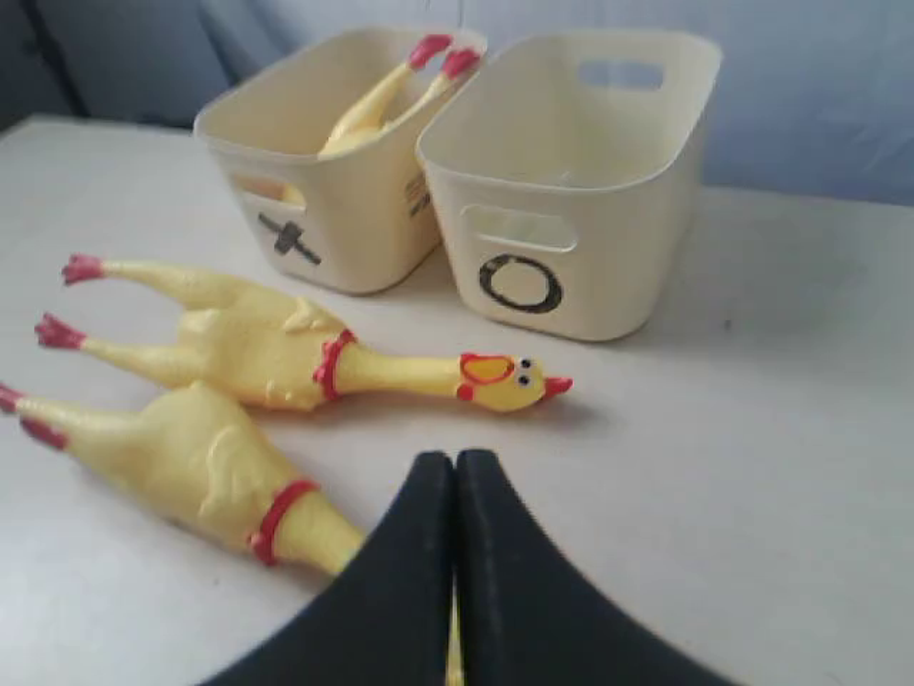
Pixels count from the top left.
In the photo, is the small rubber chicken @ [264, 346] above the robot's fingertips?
Yes
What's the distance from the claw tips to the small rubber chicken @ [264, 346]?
About 38.5 cm
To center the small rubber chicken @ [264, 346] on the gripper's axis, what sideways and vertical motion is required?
Left: 12.5 cm, down: 11.8 cm
